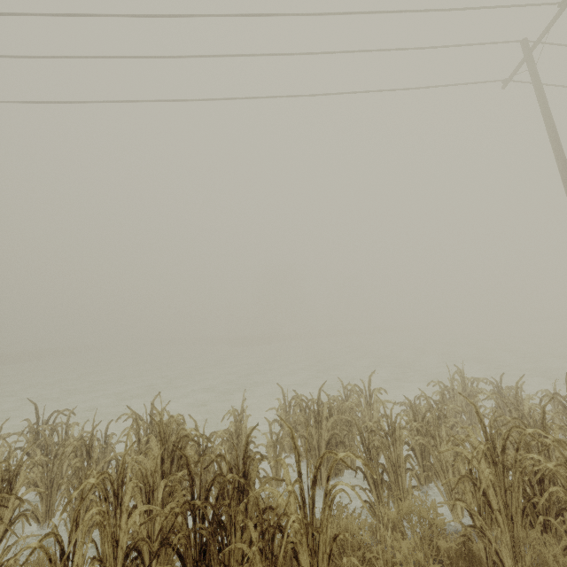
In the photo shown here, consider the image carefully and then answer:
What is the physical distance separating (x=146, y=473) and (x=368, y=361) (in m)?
24.9

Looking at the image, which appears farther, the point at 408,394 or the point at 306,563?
the point at 408,394

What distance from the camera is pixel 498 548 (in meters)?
2.95

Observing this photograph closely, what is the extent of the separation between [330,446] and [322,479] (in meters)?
0.61

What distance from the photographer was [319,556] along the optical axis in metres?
2.48

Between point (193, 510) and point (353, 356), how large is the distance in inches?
1130

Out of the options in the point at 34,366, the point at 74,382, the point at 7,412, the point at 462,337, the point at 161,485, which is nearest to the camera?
the point at 161,485

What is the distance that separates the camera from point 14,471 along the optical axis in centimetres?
355

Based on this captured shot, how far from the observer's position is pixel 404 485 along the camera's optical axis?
459 centimetres

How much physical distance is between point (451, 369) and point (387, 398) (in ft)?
27.5

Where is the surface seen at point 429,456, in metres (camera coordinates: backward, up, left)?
(-5.32, -3.25, -2.73)

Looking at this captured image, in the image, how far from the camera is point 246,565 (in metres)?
2.43

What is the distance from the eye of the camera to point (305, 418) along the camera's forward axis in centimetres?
569

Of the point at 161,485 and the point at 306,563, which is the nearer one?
the point at 306,563

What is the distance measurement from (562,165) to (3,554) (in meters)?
14.8

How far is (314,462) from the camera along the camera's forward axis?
5293mm

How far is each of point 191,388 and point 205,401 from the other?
14.6 feet

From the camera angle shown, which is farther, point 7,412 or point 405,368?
point 405,368

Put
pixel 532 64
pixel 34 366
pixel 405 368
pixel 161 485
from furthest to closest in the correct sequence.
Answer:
pixel 34 366, pixel 405 368, pixel 532 64, pixel 161 485

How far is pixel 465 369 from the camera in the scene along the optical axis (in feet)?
57.8

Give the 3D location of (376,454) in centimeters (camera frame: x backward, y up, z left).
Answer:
(-438, -264, -143)
